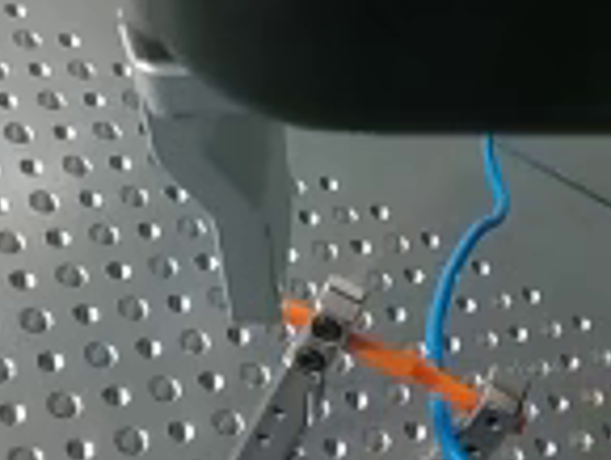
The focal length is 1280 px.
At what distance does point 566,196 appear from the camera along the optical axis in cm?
48.0

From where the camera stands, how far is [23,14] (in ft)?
1.460

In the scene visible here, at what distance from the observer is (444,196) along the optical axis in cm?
45.6

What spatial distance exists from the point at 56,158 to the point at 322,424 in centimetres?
11.8

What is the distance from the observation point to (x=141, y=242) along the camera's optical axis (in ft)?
1.290

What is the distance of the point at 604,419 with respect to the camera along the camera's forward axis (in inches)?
16.10

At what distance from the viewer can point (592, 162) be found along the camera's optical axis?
1.638ft

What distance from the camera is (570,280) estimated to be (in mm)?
449

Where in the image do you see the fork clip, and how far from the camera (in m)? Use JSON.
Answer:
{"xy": [322, 348], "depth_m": 0.175}

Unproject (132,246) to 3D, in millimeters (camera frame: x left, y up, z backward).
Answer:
(52, -5, -390)

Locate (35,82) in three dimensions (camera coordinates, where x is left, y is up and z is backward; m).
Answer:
(0.087, 0.048, -0.423)

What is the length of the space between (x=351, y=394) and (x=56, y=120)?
12.9 centimetres

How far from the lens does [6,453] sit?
33.1cm

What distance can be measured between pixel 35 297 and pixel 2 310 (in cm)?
1.0

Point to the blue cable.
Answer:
(440, 318)
